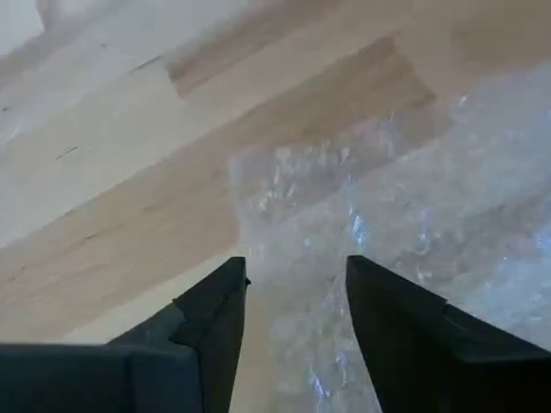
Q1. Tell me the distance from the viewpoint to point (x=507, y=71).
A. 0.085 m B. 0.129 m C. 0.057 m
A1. B

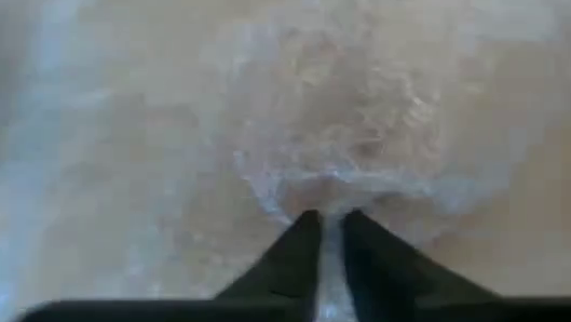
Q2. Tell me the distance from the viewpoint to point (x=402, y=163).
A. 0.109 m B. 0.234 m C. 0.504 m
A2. A

